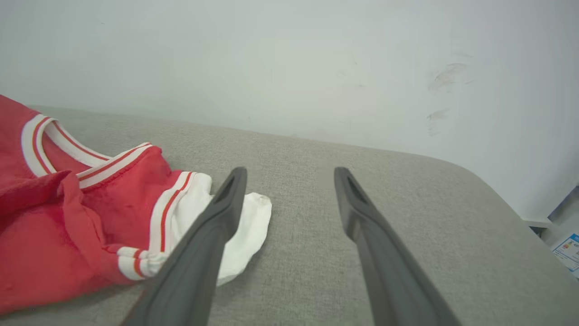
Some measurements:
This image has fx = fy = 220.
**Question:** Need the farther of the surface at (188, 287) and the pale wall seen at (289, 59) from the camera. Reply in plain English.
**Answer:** Of the two, the surface at (188, 287) and the pale wall seen at (289, 59), the farther is the pale wall seen at (289, 59).

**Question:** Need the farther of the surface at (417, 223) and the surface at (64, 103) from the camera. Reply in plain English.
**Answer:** Of the two, the surface at (417, 223) and the surface at (64, 103), the farther is the surface at (64, 103).

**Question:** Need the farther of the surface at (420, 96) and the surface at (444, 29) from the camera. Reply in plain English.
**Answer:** Of the two, the surface at (420, 96) and the surface at (444, 29), the farther is the surface at (420, 96).

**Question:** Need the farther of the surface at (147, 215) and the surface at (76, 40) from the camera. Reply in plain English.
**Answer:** Of the two, the surface at (147, 215) and the surface at (76, 40), the farther is the surface at (76, 40).

